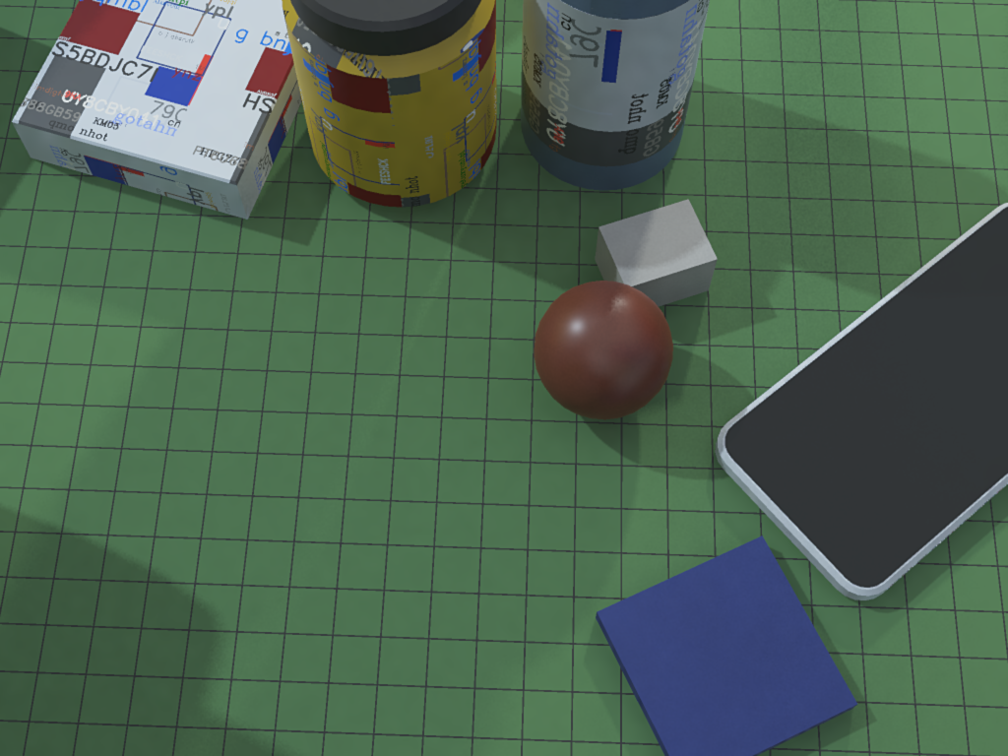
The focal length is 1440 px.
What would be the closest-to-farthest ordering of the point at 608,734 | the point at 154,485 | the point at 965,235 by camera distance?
1. the point at 608,734
2. the point at 154,485
3. the point at 965,235

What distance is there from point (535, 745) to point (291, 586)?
0.087 metres

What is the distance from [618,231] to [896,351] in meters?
0.096

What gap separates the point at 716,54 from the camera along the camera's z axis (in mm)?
516

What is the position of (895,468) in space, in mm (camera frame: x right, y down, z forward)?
(120, 28, 441)

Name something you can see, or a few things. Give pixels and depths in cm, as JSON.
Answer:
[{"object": "tile", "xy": [725, 658], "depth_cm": 41.8}]

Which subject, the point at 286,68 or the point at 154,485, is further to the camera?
the point at 286,68

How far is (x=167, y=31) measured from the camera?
492mm

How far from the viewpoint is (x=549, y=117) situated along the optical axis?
18.36 inches

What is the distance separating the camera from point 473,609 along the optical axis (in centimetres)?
43.1

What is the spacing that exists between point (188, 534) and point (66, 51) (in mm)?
174

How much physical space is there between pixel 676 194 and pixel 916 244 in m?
0.082

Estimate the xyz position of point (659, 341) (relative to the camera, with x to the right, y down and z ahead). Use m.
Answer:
(0.046, -0.011, 0.429)

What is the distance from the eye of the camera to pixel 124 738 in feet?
1.360

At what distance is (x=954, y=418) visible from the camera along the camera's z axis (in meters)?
0.448

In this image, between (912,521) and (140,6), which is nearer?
(912,521)

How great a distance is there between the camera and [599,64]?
429mm

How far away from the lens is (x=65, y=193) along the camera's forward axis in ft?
1.612
